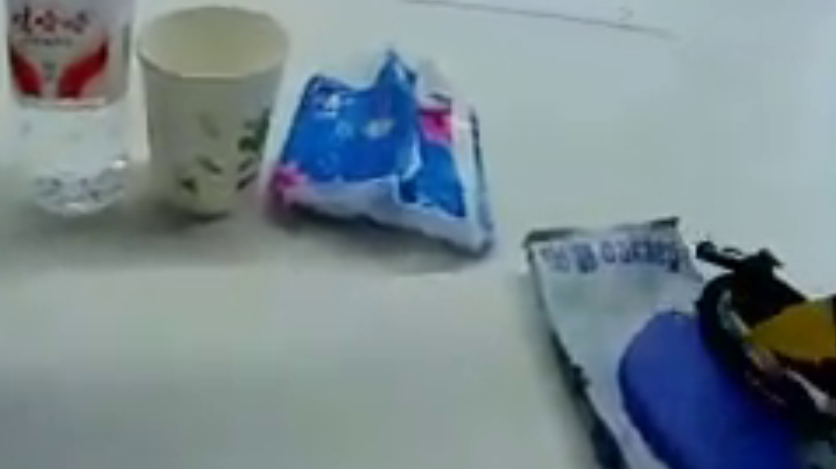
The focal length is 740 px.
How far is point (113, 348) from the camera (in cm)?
26.5
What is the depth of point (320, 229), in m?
0.345
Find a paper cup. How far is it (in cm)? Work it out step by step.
Position in the image: (197, 152)
Opposite edges: (148, 112), (271, 112)
Size in the image = 271 - 148 = 123 px
Physical size ≈ 5.2 cm
Distance = focal length × physical size / size in the image = 740 × 5.2 / 123 = 31.3 cm
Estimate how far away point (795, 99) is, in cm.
65.9
